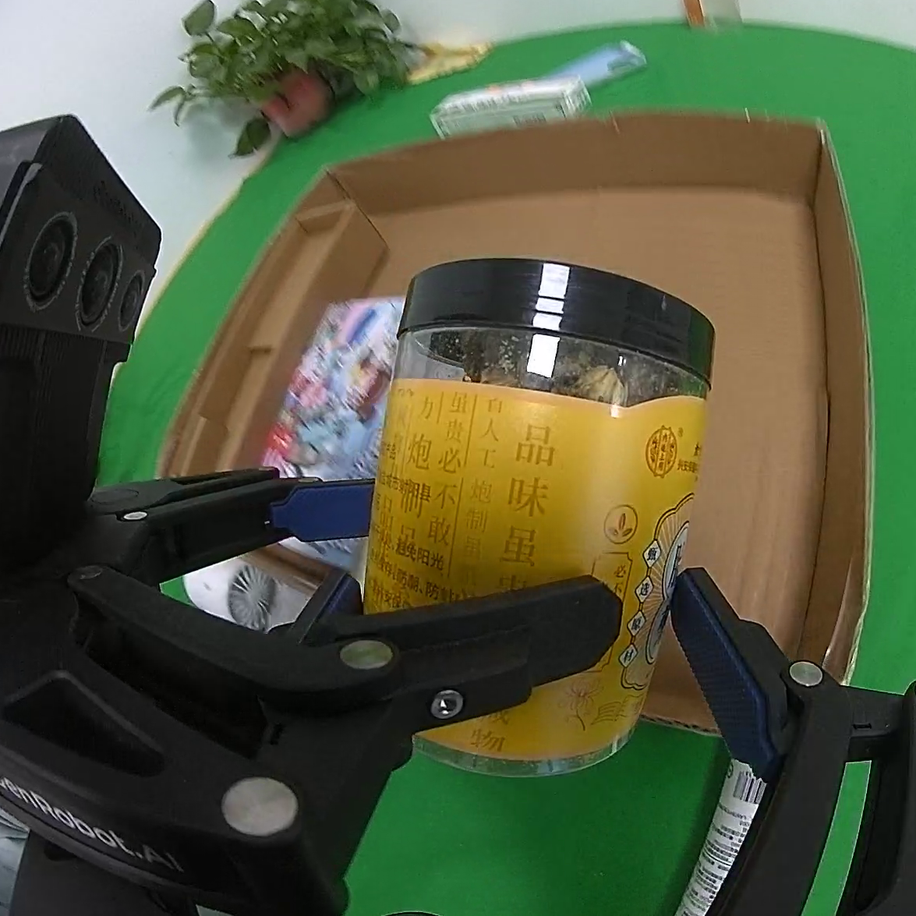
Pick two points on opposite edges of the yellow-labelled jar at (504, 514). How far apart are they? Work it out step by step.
Real size ≈ 7.7 cm
Edge pixels: (374, 496), (685, 541)
Size in pixels = sqrt((685 - 374)^2 + (541 - 496)^2) = 314 px
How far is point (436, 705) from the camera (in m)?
0.067
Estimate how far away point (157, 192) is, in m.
0.628
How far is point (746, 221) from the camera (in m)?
0.283
